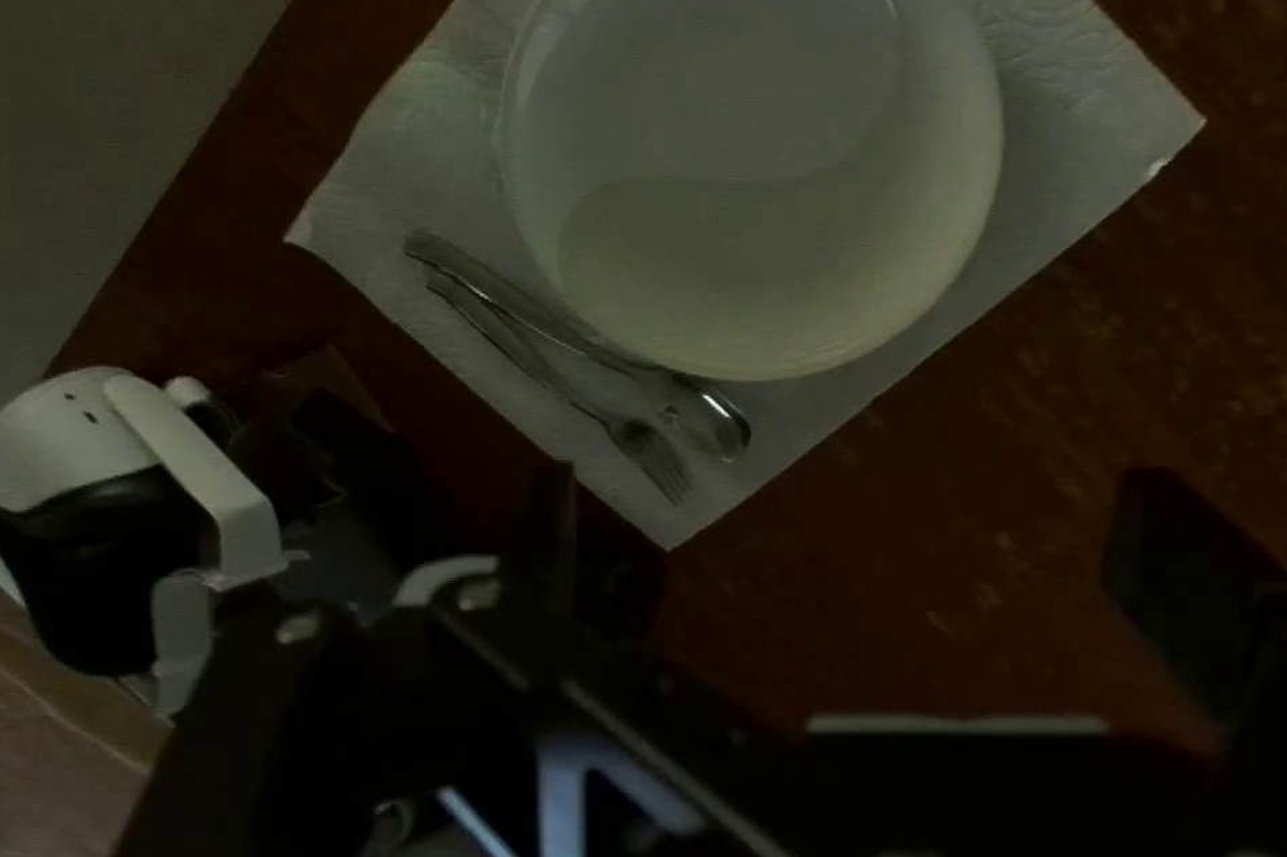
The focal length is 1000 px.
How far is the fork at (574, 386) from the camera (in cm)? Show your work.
Actual size ≈ 17.5 cm
Endpoints: (446, 274), (689, 487)
Size in the image = √((689 - 446)² + (487 - 274)²) = 323 px
Depth = focal length · actual size / size in the image = 1000 · 17.5 / 323 = 54.2 cm
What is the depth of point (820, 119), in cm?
44.5
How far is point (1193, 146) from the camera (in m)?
0.43
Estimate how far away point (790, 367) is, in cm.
48.0
